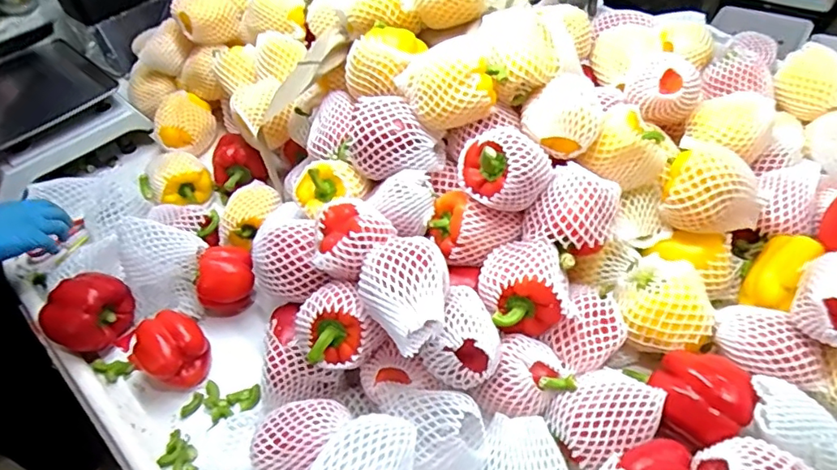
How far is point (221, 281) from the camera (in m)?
0.700
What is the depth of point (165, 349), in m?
0.651
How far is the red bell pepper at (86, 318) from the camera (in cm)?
71.3
